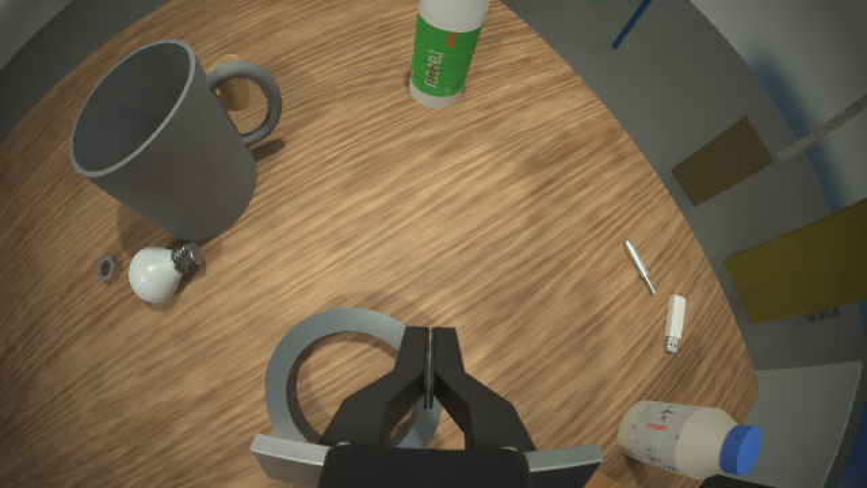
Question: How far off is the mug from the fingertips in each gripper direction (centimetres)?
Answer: left by 12.3 centimetres; up by 7.1 centimetres; forward by 4.3 centimetres

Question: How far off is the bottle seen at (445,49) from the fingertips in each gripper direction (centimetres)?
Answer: right by 0.7 centimetres; up by 12.1 centimetres; forward by 13.4 centimetres

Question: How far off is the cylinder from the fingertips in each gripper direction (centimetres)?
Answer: left by 15.5 centimetres; up by 10.8 centimetres; forward by 14.5 centimetres

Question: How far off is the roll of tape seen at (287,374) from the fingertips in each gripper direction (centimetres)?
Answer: left by 8.1 centimetres; down by 5.4 centimetres; forward by 2.9 centimetres

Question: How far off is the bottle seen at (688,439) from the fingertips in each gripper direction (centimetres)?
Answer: right by 15.4 centimetres; down by 8.2 centimetres; back by 1.4 centimetres

